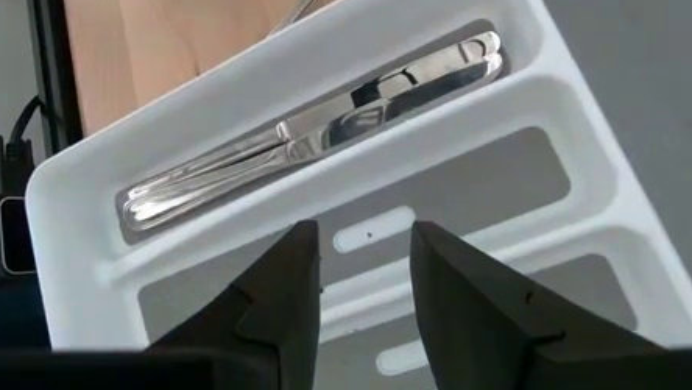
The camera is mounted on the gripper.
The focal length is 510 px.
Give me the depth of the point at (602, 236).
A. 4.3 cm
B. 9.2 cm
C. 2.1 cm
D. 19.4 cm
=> D.
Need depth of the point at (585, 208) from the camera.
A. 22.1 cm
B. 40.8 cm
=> A.
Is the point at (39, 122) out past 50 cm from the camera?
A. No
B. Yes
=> A.
